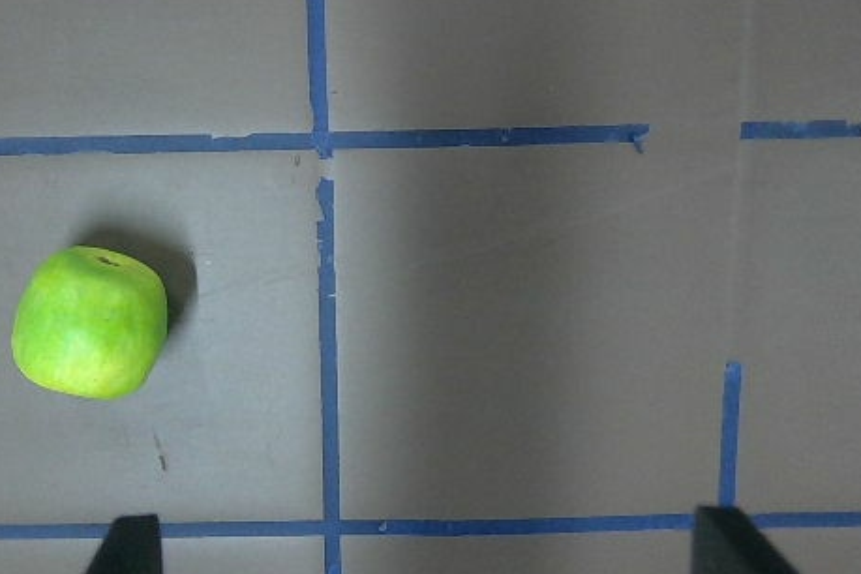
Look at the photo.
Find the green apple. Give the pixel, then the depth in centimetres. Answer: [89, 323], 44.2 cm
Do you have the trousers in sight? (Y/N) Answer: N
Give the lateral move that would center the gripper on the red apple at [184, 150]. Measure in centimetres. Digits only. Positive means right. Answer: Not in this picture
